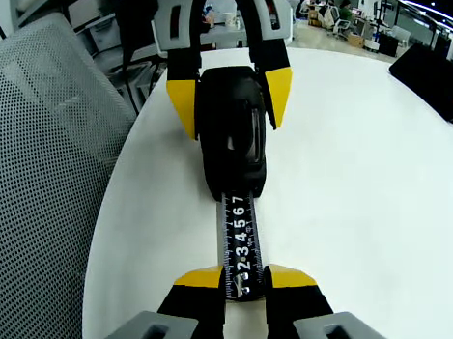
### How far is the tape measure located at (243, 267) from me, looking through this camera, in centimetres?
11.5cm.

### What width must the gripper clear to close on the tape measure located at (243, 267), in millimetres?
23mm.

